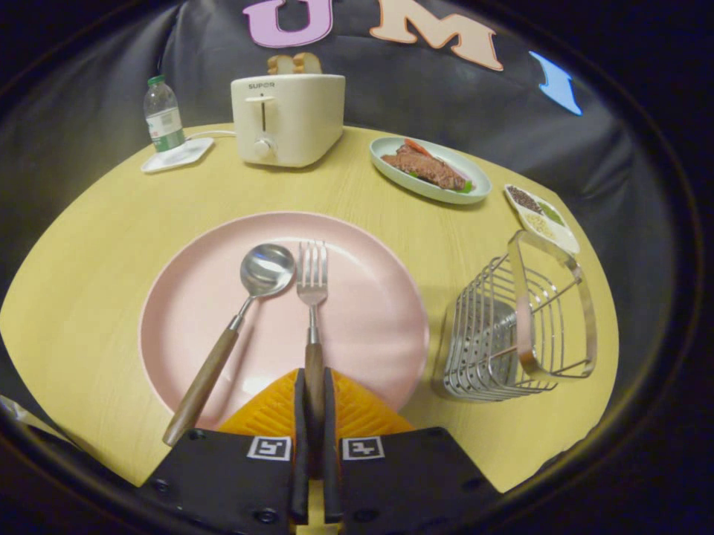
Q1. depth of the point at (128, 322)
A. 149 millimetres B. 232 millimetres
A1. A

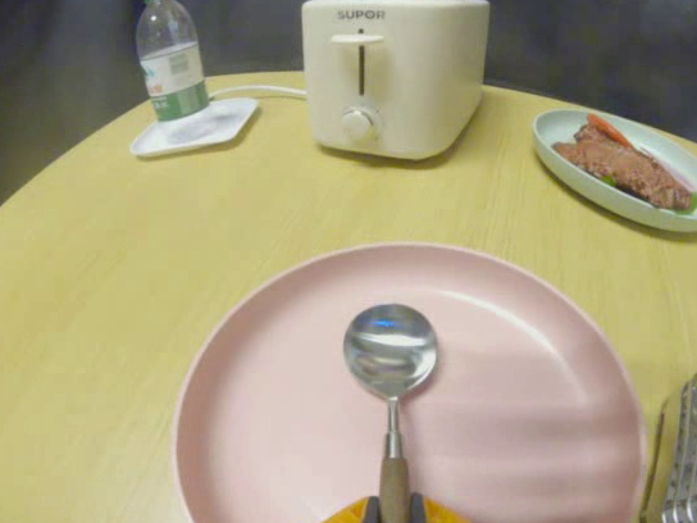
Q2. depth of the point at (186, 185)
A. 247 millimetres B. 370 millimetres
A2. B

